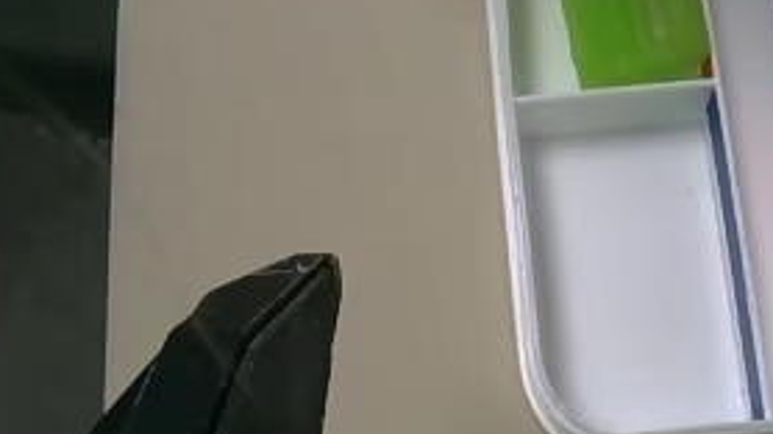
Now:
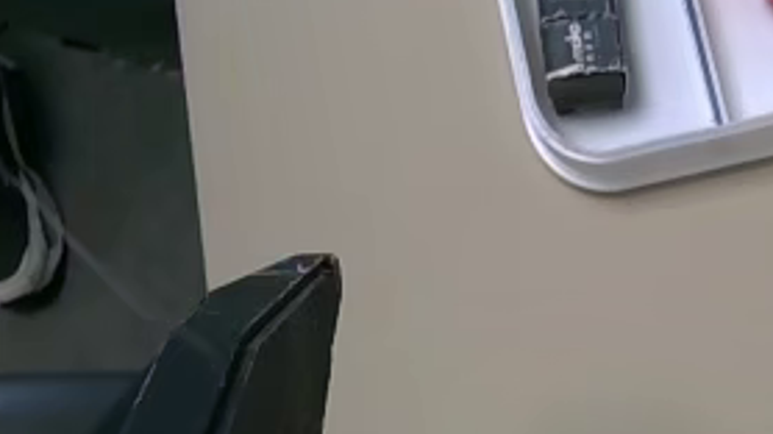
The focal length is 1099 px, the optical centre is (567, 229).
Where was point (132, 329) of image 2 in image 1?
[19, 376]
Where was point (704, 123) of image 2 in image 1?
[738, 412]
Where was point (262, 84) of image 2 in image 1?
[204, 275]
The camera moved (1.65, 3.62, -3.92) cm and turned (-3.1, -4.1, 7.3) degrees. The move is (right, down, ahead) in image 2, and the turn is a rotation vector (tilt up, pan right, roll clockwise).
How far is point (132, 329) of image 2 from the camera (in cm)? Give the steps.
Same point in image 1: (19, 376)
Lens distortion: small
Without the rotation = (19, 376) rotated by (3.1, 4.1, -7.3) degrees = (136, 373)
Shift in y = 373 − 329 = 44 px
Pixels from centre = 373 − 229 = 144 px
Depth = (focal length × move down − pixels from centre × move ahead) / shift = (1099 × 3.62 − 144 × (-3.92)) / 44 = (3978.38 − (-564.48)) / 44 = 4542.86 / 44 = 103.2 cm
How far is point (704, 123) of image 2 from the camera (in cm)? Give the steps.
Same point in image 1: (738, 412)
Lens distortion: small
Without the rotation = (738, 412) rotated by (3.1, 4.1, -7.3) degrees = (836, 325)
Shift in y = 325 − 123 = 202 px
Pixels from centre = 325 − 229 = 96 px
Depth = (focal length × move down − pixels from centre × move ahead) / shift = (1099 × 3.62 − 96 × (-3.92)) / 202 = (3978.38 − (-376.32)) / 202 = 4354.7 / 202 = 21.6 cm
